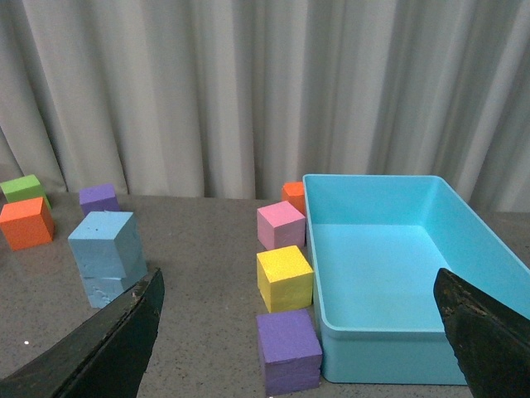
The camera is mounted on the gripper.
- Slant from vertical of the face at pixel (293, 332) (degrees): 90
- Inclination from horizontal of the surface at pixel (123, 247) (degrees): 89
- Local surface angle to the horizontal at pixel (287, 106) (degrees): 89
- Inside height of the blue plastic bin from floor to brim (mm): 96
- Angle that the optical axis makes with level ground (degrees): 30
